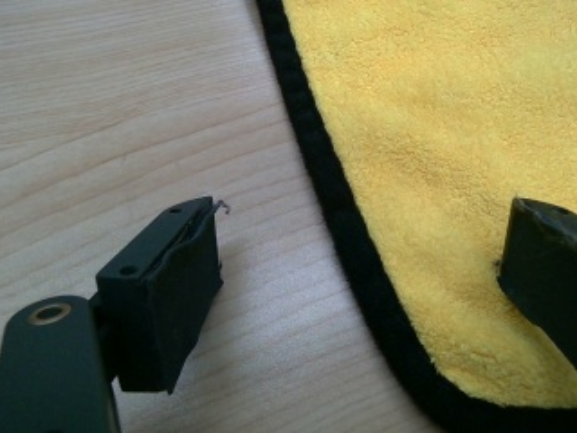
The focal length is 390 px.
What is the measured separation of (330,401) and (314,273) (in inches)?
1.24

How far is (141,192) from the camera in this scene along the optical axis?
12.0 centimetres

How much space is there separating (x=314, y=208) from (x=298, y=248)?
0.013 m

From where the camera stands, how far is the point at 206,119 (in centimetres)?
13.1

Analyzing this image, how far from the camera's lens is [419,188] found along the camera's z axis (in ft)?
0.375

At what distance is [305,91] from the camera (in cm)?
13.3

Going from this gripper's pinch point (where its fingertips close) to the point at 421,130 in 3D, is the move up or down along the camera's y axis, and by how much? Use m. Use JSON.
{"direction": "up", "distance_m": 0.035}

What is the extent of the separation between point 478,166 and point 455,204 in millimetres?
17

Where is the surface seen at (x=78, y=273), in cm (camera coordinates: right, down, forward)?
(-5.6, 1.5, 10.9)

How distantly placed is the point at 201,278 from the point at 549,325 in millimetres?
70

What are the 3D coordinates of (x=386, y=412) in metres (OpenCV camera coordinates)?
(0.023, 0.045, 0.088)

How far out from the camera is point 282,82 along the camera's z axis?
0.136 meters

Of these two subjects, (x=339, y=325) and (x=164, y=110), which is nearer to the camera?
(x=339, y=325)

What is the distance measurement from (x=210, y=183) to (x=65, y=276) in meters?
0.046

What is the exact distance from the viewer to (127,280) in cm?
6.4

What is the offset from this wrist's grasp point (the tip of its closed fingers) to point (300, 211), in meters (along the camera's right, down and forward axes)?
(-0.016, -0.009, 0.001)

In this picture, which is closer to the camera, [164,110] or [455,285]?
[455,285]

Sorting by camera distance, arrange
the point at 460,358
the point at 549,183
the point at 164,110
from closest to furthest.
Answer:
the point at 460,358, the point at 549,183, the point at 164,110

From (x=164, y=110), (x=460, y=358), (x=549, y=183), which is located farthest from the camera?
(x=164, y=110)

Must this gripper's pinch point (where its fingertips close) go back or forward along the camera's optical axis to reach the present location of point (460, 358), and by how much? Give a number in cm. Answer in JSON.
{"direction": "back", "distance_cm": 2.0}

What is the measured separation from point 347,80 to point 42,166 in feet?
0.333

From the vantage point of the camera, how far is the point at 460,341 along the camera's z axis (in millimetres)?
94

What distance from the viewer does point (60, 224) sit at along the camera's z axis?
0.117 meters

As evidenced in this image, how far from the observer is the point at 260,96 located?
135 mm

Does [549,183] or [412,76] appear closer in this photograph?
[549,183]

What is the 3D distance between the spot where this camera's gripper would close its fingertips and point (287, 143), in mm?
38

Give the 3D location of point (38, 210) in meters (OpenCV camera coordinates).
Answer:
(-0.072, -0.002, 0.119)
